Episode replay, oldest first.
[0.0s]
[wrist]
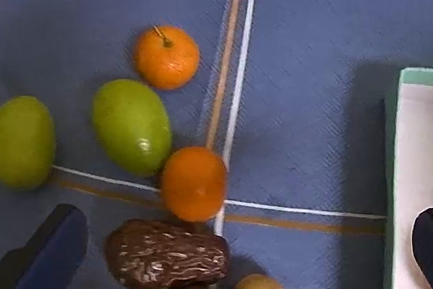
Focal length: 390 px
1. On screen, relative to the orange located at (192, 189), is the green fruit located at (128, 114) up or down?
Up.
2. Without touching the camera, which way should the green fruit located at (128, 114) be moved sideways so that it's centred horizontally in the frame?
Right.
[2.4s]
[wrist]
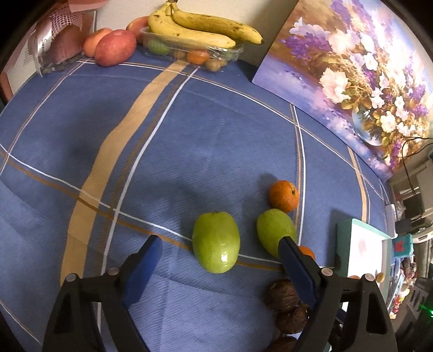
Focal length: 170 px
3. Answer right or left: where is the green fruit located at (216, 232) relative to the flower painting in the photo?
Left.
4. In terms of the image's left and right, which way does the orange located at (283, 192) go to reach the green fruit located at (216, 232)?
Left.
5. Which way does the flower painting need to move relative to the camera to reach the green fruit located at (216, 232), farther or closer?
Closer.
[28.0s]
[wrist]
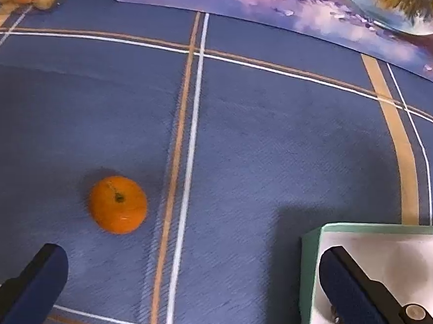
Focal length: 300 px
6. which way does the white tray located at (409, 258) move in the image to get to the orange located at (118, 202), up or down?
Up.
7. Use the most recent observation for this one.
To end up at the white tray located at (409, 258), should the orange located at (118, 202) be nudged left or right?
Right.
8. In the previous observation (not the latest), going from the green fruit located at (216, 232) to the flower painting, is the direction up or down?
Up.
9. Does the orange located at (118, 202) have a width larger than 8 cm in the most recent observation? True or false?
False.
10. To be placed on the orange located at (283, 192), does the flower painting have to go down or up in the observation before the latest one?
Down.
